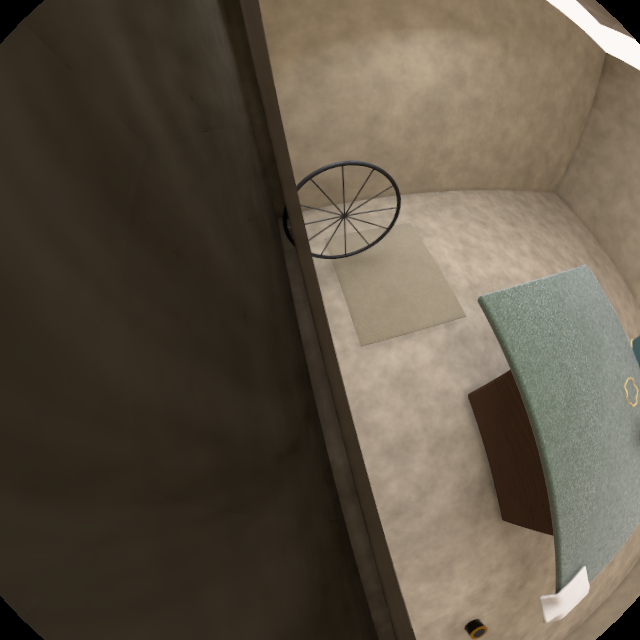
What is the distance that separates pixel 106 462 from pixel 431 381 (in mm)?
1587

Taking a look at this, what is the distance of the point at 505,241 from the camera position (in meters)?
1.918

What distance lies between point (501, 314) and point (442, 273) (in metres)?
1.053

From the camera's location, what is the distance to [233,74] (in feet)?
2.450

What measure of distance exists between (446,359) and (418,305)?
42.1 cm

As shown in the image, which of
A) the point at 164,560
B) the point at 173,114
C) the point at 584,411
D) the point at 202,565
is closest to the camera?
the point at 164,560

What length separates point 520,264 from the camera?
1.778 metres

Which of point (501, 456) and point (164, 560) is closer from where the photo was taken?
point (164, 560)

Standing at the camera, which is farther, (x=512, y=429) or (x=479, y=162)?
(x=479, y=162)

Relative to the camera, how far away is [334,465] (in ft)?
4.098

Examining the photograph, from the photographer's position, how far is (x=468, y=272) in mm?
1776

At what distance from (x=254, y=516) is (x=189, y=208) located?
314 millimetres

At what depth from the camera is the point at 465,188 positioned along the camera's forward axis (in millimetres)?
2300

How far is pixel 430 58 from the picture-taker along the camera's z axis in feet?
3.478

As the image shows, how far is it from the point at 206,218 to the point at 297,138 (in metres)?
1.856

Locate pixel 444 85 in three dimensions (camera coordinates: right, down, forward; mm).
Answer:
(1019, -1919, 1268)

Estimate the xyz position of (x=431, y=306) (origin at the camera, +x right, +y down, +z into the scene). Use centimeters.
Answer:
(77.5, -9.4, 165.3)

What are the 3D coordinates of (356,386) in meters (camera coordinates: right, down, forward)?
(0.216, 0.393, 1.459)

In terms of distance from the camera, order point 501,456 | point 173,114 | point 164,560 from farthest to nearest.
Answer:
point 501,456
point 173,114
point 164,560

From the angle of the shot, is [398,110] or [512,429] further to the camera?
[398,110]

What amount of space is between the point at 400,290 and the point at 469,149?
1.776 meters

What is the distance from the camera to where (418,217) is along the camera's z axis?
83.33 inches

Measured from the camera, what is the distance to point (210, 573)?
0.089 metres
